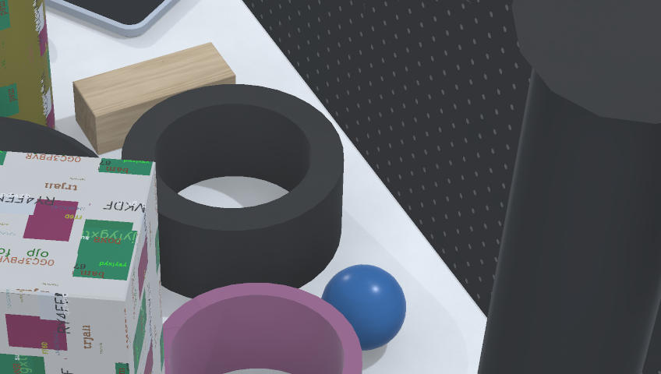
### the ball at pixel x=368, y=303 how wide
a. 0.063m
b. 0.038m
b. 0.038m

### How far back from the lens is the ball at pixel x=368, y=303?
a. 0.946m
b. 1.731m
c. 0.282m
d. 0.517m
a. 0.946m

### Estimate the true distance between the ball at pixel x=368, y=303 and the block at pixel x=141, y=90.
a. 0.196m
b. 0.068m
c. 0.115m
a. 0.196m

